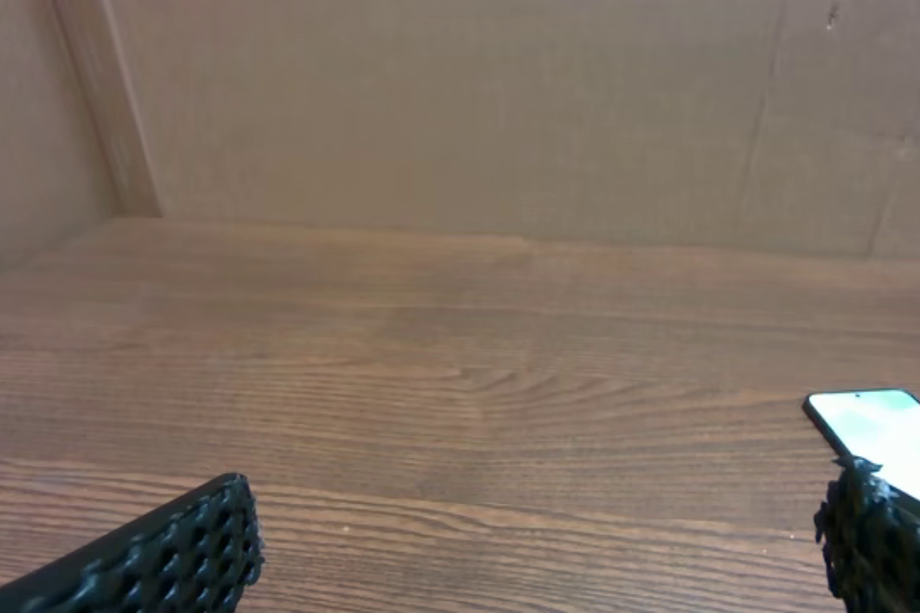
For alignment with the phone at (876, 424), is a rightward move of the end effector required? yes
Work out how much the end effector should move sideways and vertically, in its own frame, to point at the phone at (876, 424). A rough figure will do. right by 22 centimeters / down by 15 centimeters
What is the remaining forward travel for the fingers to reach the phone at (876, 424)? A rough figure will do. 21 centimeters
